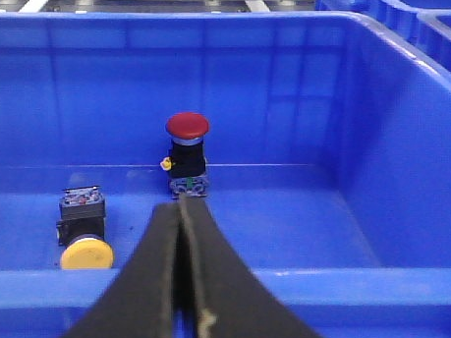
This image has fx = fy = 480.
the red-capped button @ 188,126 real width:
35 mm
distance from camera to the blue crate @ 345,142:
429 mm
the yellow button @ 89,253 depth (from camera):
315 mm
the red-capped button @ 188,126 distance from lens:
400 mm
